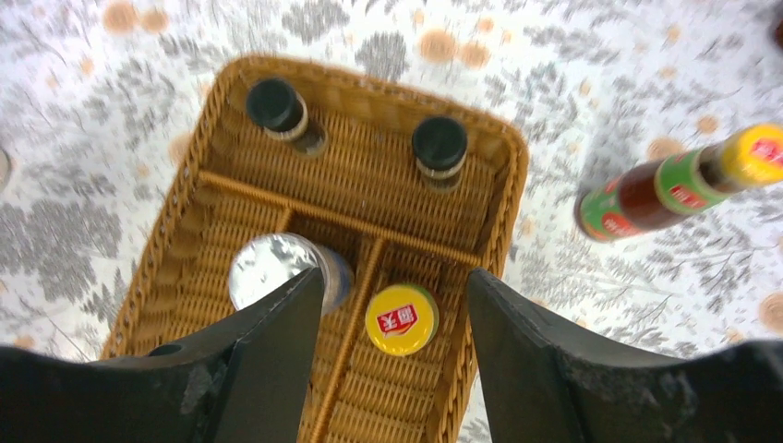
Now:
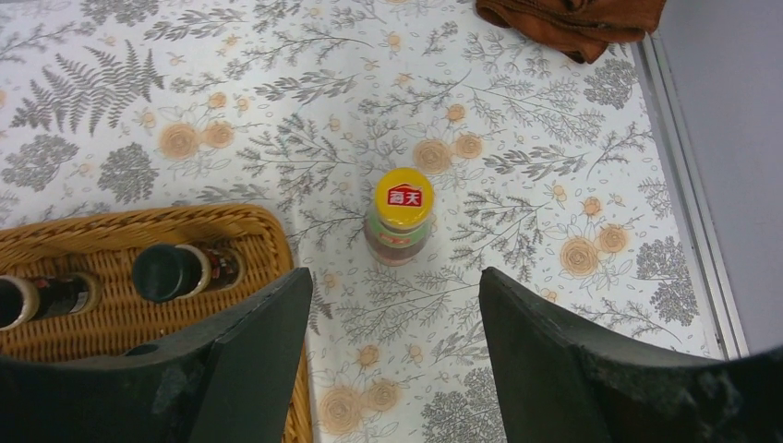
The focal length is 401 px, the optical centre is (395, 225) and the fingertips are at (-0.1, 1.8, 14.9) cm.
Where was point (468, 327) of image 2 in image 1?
[644, 327]
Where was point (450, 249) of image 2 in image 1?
[650, 249]
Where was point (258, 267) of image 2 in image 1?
[471, 185]
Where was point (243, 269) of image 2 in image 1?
[460, 181]
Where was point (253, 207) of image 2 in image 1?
[512, 131]
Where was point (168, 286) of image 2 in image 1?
[445, 154]
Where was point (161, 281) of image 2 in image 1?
[440, 147]
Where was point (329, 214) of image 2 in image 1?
[548, 168]
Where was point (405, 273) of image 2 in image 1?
[598, 252]
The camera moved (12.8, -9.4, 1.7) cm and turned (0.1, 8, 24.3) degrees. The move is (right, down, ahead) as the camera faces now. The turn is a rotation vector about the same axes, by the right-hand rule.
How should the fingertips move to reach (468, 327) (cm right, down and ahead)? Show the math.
Same point in image 1: (644, 327)
Lens distortion: small
Without the rotation = (644, 327) rotated by (-0.1, -8, -24.3) degrees = (591, 228)
Shift in x = 591 - 468 = 123 px
Pixels from centre = 591 - 395 = 196 px
Depth = (focal length * move right - pixels from centre * move ahead) / shift = (401 * 12.8 - 196 * 1.7) / 123 = (5132.8 - 333.2) / 123 = 4799.6 / 123 = 39.0 cm
Right of the camera = (x - centre x) * depth / focal length = (468 - 395) * 39.0 / 401 = 7.1 cm
Down from the camera = (y - centre y) * depth / focal length = (327 - 225) * 39.0 / 401 = 9.9 cm
From the fingertips = (right, down, depth) - fingertips = (7.1, 9.9, 39.0) - (-0.1, 1.8, 14.9) = (7.2, 8.1, 24.1) cm
Between the fingers? no
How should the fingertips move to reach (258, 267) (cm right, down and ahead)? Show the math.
Same point in image 1: (471, 185)
Lens distortion: small
Without the rotation = (471, 185) rotated by (-0.1, -8, -24.3) degrees = (393, 170)
Shift in x = 393 - 258 = 135 px
Pixels from centre = 393 - 395 = -2 px
Depth = (focal length * move right - pixels from centre * move ahead) / shift = (401 * 12.8 - (-2) * 1.7) / 135 = (5132.8 - (-3.4)) / 135 = 5136.2 / 135 = 38.0 cm
Right of the camera = (x - centre x) * depth / focal length = (258 - 395) * 38.0 / 401 = -13.0 cm
Down from the camera = (y - centre y) * depth / focal length = (267 - 225) * 38.0 / 401 = 4.0 cm
From the fingertips = (right, down, depth) - fingertips = (-13.0, 4.0, 38.0) - (-0.1, 1.8, 14.9) = (-12.9, 2.2, 23.1) cm
Between the fingers? no
